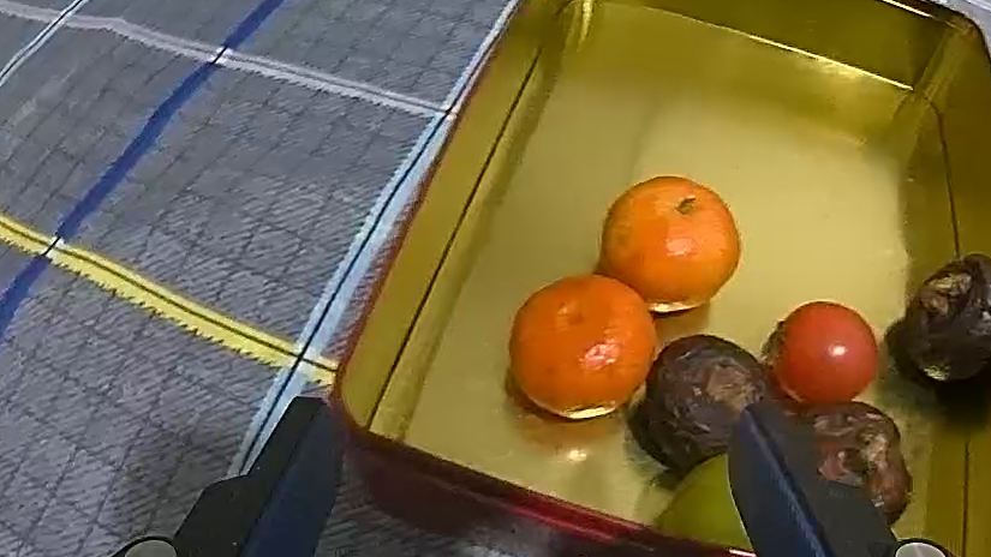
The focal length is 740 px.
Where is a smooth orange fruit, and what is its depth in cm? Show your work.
Pixel: (672, 241)
Opposite edges: (616, 199), (725, 283)
Size in pixels = √((725 - 616)² + (283 - 199)²) = 138 px
Actual size ≈ 3.9 cm
Depth = focal length × actual size / size in pixels = 740 × 3.9 / 138 = 20.9 cm
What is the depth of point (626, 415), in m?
0.198
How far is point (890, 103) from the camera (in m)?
0.292
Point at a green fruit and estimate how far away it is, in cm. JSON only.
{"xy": [705, 513], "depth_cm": 15.2}
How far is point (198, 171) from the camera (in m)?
0.242
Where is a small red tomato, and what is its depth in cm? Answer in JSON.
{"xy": [818, 355], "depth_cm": 18.6}
